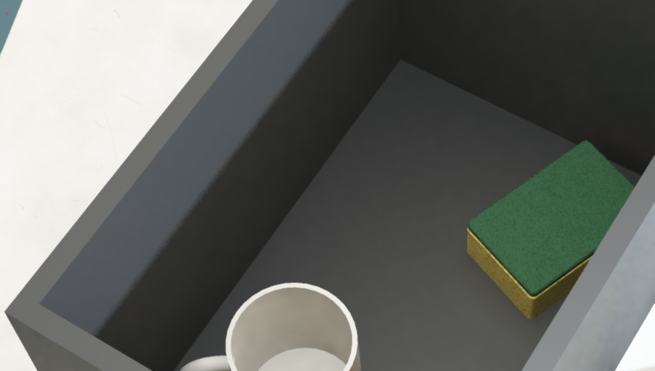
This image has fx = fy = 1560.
**Question:** If I'm looking through this camera, how far away is the sponge at pixel (548, 228)?
A) 63.2 cm
B) 165.0 cm
C) 102.1 cm
D) 266.5 cm
**Answer:** C)

**Question:** So how far away from us is point (300, 91) in this picture?
A) 170.7 cm
B) 290.2 cm
C) 100.4 cm
D) 493.4 cm
**Answer:** C)

**Question:** depth of point (316, 60)
A) 100.3 cm
B) 45.9 cm
C) 219.2 cm
**Answer:** A)

**Question:** Estimate the distance that separates point (300, 91) and the sponge at pixel (548, 228).
A) 18.5 cm
B) 34.7 cm
**Answer:** A)

